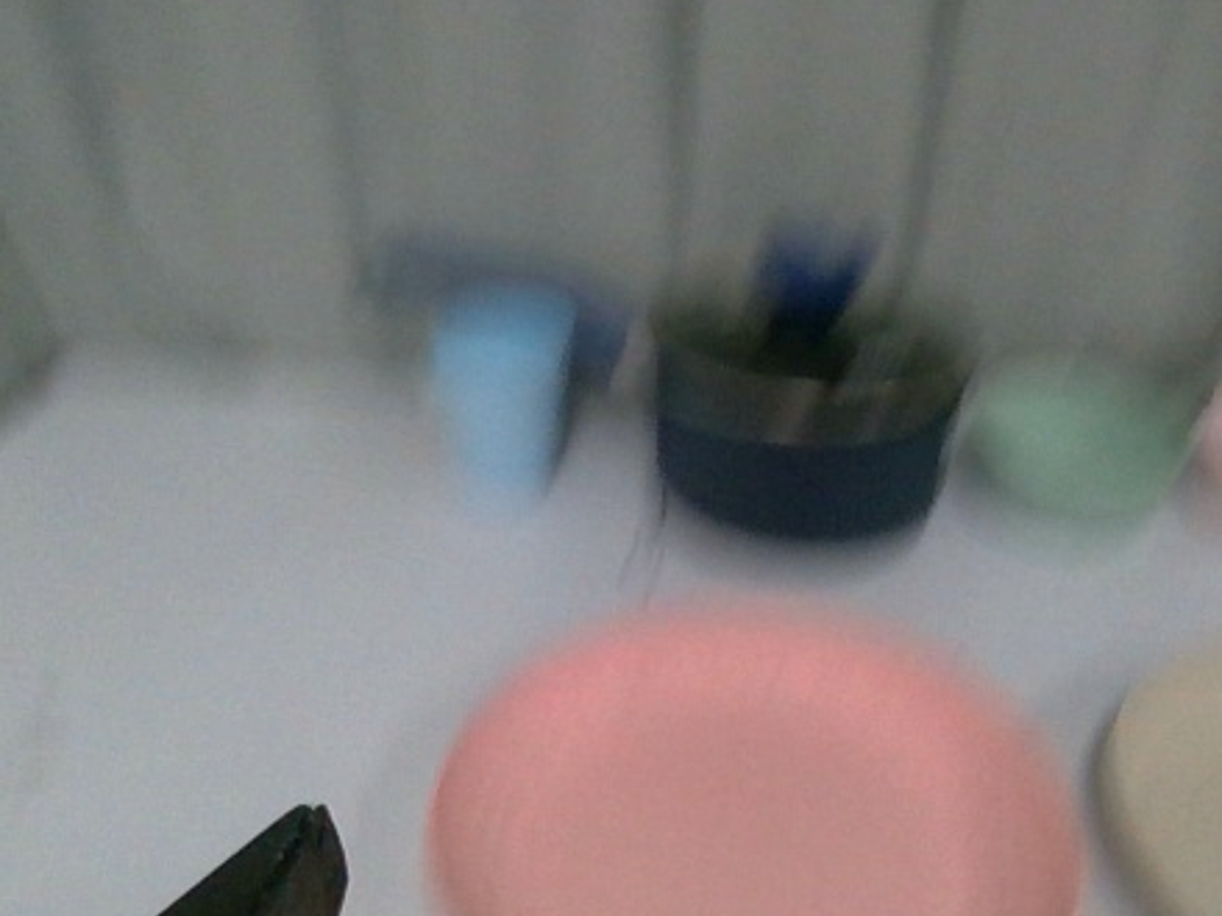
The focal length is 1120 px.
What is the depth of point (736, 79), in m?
0.561
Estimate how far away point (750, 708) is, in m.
0.456
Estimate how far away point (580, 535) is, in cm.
55.9
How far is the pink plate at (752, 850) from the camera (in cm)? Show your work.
Physical size ≈ 21.3 cm
Edge pixels: (432, 860), (1081, 860)
Apparent size = 1081 - 432 = 649 px
Distance = focal length × physical size / apparent size = 1120 × 21.3 / 649 = 36.8 cm
